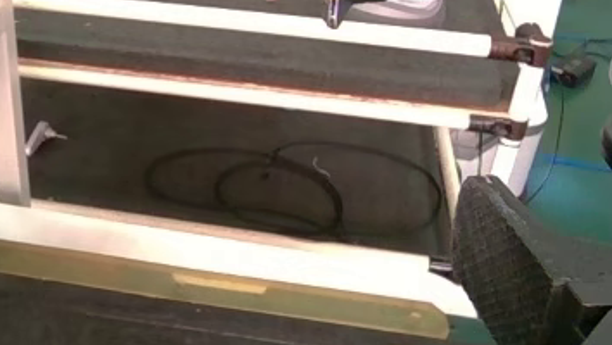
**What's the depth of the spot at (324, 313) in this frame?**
64.0 cm.

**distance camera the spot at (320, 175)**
152.8 cm.

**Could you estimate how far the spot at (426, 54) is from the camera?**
108.7 cm.

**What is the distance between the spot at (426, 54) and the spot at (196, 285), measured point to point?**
58.0 cm.

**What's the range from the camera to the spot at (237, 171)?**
149.2 cm.

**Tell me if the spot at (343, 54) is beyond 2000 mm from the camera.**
No.

